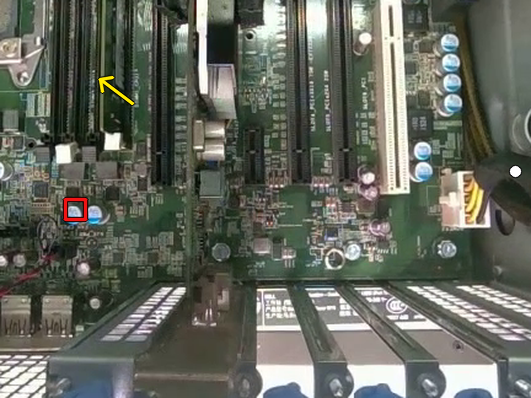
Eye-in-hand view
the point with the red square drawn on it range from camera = 209 mm
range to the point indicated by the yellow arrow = 216 mm
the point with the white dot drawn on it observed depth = 163 mm
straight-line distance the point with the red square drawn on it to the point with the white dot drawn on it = 172 mm
